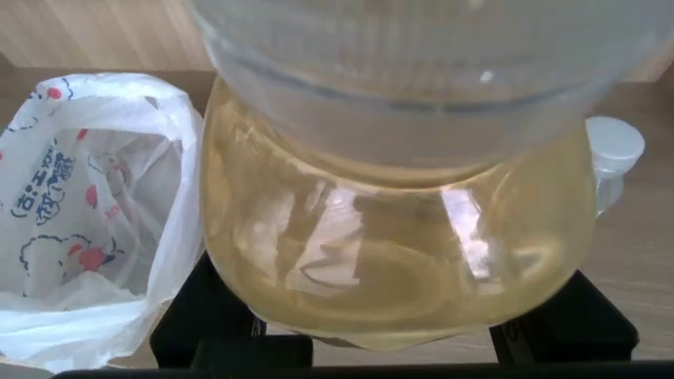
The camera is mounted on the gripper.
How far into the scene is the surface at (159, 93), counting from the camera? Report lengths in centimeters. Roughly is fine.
44 centimeters

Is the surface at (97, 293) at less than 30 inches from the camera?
yes

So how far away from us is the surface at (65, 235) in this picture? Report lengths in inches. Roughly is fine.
17 inches

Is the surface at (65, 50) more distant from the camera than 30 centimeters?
yes

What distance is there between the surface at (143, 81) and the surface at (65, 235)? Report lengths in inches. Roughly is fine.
8 inches

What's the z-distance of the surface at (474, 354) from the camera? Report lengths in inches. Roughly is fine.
13 inches

